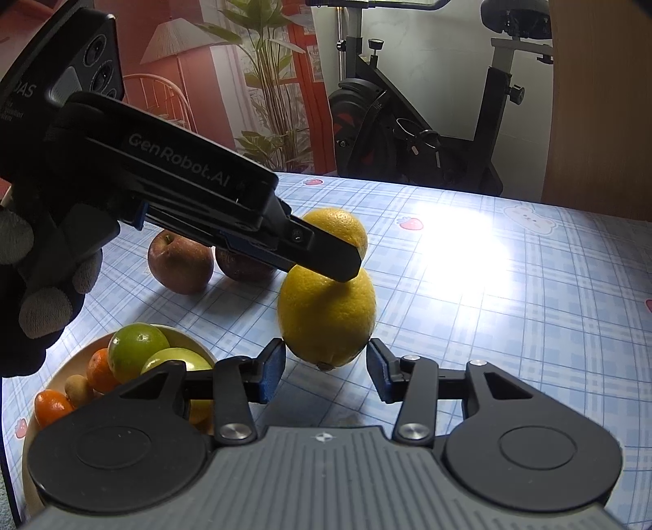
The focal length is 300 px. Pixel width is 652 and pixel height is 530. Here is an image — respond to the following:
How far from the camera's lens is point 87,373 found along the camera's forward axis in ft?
0.559

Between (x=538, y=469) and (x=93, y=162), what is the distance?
0.140 metres

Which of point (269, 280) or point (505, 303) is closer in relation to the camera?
point (505, 303)

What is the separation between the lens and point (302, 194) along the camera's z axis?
402 mm

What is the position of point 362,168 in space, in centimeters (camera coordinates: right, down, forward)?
(16.9, -42.2, 121.5)

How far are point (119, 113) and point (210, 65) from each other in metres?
0.961

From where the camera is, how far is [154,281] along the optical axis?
0.980 feet

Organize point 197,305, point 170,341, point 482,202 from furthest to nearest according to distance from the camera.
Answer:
1. point 482,202
2. point 197,305
3. point 170,341

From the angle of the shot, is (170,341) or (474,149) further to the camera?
(474,149)

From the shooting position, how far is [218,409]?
0.064 meters

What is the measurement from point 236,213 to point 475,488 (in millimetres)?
93

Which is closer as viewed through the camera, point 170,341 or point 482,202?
point 170,341

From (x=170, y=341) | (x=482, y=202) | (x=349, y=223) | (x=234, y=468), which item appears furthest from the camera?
(x=482, y=202)

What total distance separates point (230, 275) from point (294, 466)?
22.1cm

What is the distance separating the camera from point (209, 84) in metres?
0.790

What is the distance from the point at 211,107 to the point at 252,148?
212mm

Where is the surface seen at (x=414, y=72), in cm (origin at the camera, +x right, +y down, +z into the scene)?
(39.5, -84.3, 105.8)

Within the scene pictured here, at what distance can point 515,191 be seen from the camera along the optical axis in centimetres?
97.5

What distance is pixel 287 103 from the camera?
96.4cm

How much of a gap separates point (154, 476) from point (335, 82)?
4.584 feet

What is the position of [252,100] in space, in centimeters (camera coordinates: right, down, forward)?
(-23.8, -57.5, 89.6)

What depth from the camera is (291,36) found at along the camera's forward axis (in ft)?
2.731

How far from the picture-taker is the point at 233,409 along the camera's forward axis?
0.065 m
